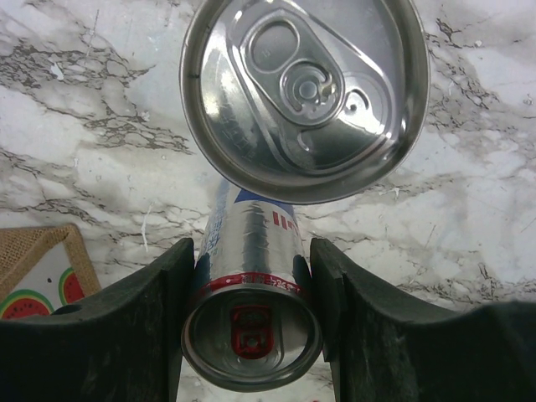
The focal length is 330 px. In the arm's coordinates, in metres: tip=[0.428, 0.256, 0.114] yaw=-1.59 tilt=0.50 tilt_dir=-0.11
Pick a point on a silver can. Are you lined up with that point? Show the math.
Silver can: pixel (252, 337)
Spot straight below the gripper: (254, 242)
Error right in the picture ≈ -0.002 m
Error up in the picture ≈ -0.009 m
Picture right, in the arm's axes = (cos(yaw), sin(yaw)) = (cos(-1.59), sin(-1.59)) = (-0.019, -1.000)
Picture up, in the arm's axes = (-sin(yaw), cos(yaw)) = (1.000, -0.019)
Move = error right · picture right + error up · picture up = -0.002 · (-0.019, -1.000) + (-0.009) · (1.000, -0.019) = (-0.009, 0.002) m
New position = tip + move = (0.428, 0.256) + (-0.009, 0.002) = (0.419, 0.258) m
Distance to move = √((-0.009)² + 0.002²) = 0.009 m
Lined up (within 0.02 m)? 0.009 < 0.02, so yes
